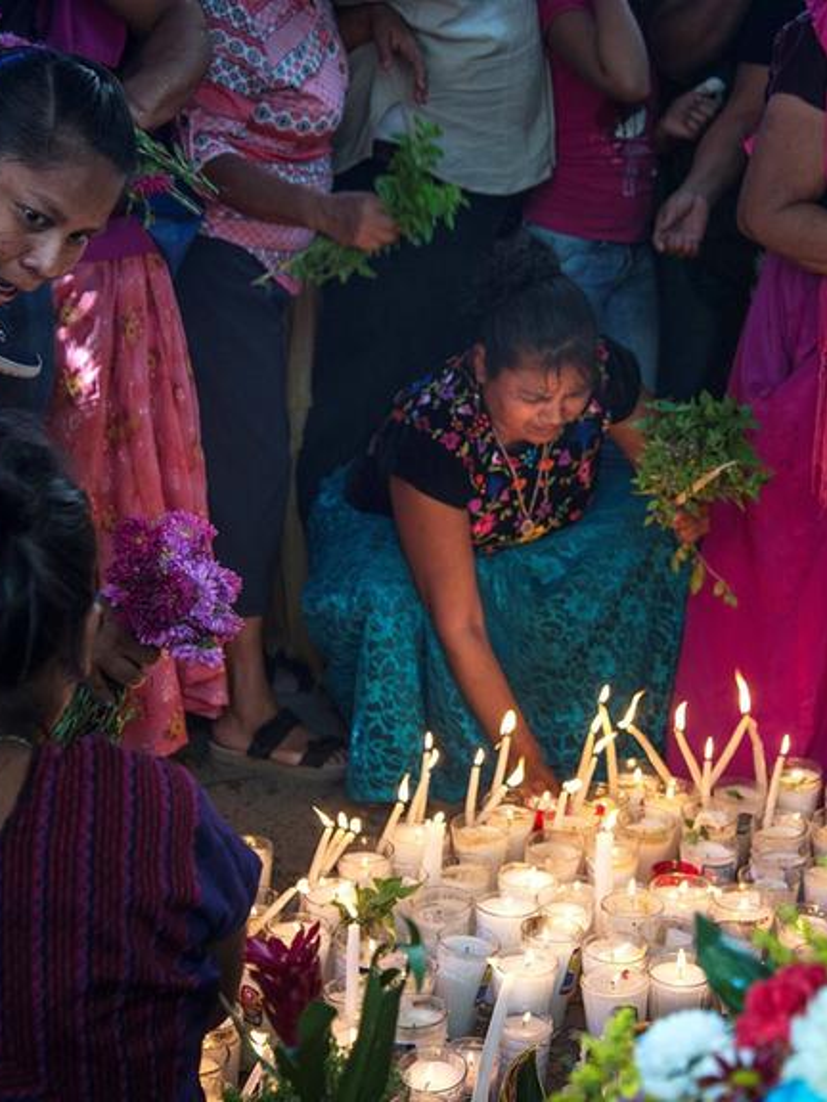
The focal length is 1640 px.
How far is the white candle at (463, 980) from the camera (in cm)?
260.0
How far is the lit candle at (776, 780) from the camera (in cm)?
322.7
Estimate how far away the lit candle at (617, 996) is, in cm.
257.2
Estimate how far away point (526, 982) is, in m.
2.58
